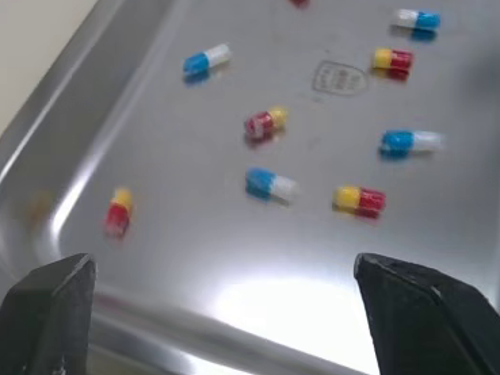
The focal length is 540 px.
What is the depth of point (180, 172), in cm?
20.9
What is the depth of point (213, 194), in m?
0.203
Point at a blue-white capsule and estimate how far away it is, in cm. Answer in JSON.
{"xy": [205, 60], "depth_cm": 24.0}
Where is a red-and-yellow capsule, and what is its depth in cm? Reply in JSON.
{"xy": [121, 205], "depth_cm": 20.0}
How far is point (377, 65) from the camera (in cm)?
23.3
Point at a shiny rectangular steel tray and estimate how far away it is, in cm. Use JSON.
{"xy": [229, 297], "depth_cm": 17.9}
